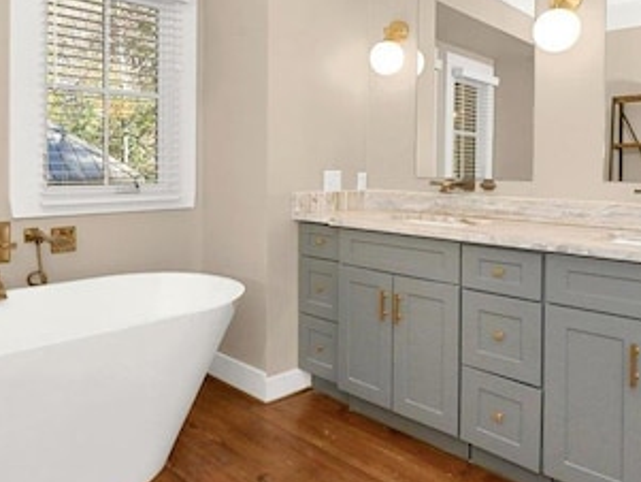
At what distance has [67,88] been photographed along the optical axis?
2.62 meters

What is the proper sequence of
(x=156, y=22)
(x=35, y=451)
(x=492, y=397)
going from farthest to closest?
(x=156, y=22), (x=492, y=397), (x=35, y=451)

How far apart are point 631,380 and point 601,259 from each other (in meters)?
0.39

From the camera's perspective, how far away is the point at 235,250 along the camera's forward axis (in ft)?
10.2

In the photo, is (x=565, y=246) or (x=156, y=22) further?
(x=156, y=22)

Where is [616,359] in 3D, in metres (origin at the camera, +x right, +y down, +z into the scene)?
(0.96, 0.37, 1.99)

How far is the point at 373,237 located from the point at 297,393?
3.30 feet

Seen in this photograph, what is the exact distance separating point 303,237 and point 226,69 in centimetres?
102

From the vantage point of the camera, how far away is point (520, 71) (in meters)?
2.70

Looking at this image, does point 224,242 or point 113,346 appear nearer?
point 113,346

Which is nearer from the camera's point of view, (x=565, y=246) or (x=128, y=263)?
(x=565, y=246)

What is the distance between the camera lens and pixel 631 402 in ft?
6.46

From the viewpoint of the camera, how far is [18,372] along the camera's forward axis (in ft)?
5.32

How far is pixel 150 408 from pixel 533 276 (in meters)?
1.47

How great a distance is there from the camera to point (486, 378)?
234 cm

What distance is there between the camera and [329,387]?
3.07m

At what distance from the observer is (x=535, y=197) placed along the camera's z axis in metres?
2.72

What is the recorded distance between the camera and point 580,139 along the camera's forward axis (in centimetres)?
256

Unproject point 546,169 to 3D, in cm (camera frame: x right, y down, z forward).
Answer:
(103, -35, 267)

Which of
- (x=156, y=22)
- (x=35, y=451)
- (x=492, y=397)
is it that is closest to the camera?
(x=35, y=451)

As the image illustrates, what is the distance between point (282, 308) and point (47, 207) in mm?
1278

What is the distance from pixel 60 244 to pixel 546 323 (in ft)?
7.04

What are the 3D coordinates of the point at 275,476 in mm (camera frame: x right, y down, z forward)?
(-186, 896, 2321)
